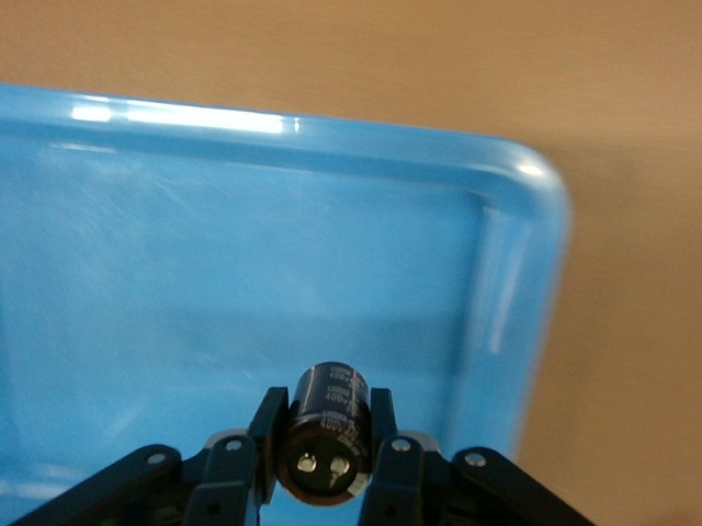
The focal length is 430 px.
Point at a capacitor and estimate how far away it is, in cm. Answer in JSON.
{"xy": [326, 433], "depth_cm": 12.7}
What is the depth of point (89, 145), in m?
0.209
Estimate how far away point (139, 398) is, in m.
0.247
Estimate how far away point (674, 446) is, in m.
0.247
